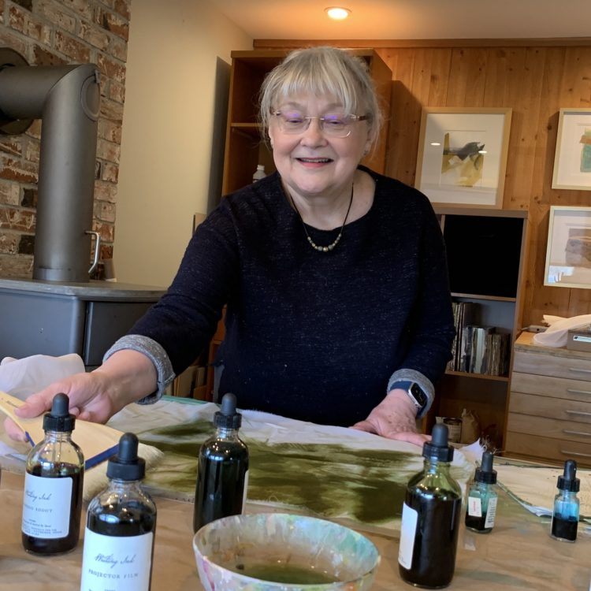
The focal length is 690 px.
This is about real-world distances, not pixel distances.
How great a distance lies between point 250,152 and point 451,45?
1.31 metres

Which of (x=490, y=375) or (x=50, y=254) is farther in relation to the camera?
(x=490, y=375)

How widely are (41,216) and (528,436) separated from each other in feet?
7.96

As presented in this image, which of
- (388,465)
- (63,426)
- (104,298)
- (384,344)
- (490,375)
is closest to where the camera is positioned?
(63,426)

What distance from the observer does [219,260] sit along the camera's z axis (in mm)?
1395

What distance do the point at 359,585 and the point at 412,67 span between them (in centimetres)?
389

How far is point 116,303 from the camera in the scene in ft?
6.95

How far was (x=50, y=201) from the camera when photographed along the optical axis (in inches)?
89.1

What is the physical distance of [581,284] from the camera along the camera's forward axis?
3752mm

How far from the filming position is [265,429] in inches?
49.3

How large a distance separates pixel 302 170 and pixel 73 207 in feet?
3.87

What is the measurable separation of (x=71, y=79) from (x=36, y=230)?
503 millimetres

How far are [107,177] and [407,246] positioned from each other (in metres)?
1.73

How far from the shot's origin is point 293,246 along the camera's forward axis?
1.47 m

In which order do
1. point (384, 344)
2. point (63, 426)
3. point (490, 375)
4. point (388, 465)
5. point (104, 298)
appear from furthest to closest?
point (490, 375), point (104, 298), point (384, 344), point (388, 465), point (63, 426)

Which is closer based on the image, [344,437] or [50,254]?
[344,437]

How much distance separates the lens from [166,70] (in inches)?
132

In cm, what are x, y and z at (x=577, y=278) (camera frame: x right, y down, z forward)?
(154, -9, 376)

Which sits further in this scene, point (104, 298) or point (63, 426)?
point (104, 298)

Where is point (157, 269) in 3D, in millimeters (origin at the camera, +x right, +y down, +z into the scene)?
(-689, -132, 3467)

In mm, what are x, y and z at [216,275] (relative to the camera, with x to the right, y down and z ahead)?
(-157, -40, 1375)

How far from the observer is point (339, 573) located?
632 millimetres

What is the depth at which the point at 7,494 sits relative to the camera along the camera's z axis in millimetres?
873
